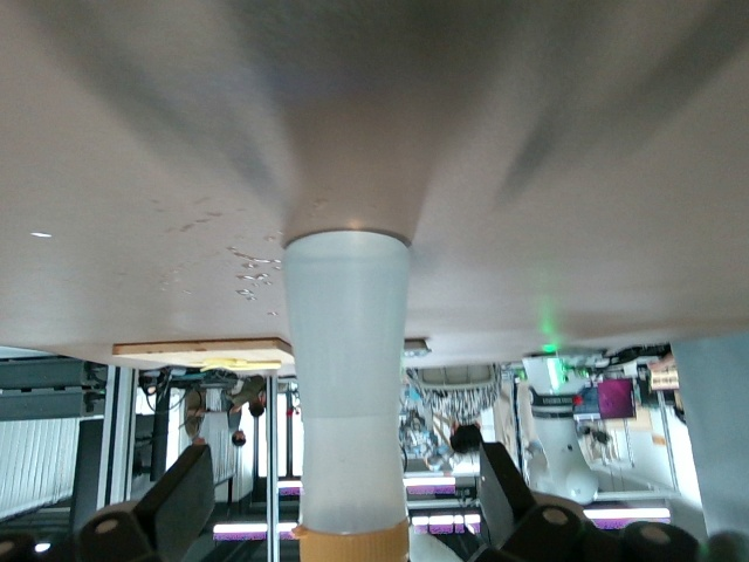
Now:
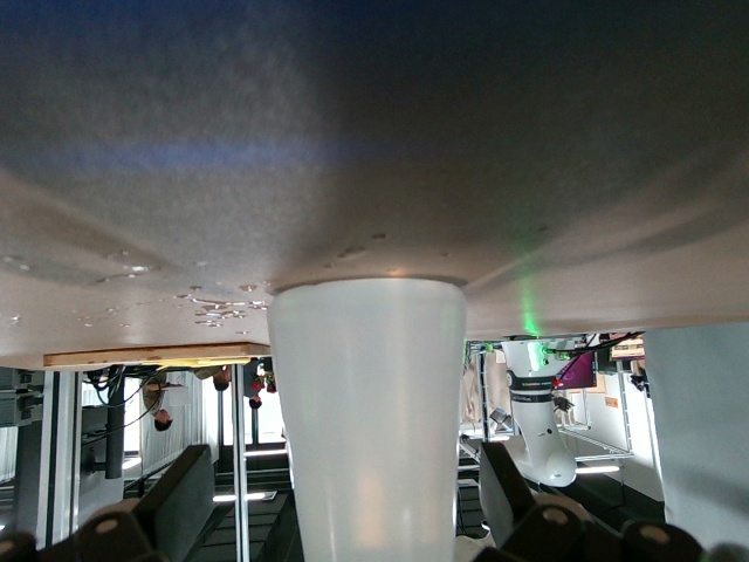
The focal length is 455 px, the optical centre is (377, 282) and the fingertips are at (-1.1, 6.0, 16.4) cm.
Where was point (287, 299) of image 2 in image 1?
[290, 251]
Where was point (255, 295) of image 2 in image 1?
[275, 250]
